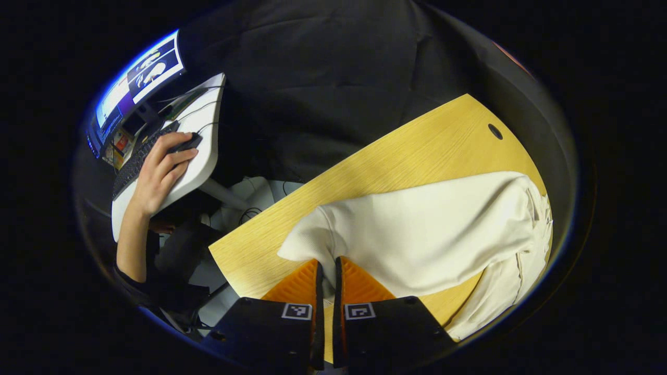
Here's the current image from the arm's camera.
At what distance from the camera does the surface at (469, 167) appear? [meters] -> 0.206
Now find how far the surface at (258, 130) is from the surface at (202, 178). [meters] -> 0.676
farther from camera: the surface at (445, 147) or the surface at (304, 150)? -> surface at (304, 150)
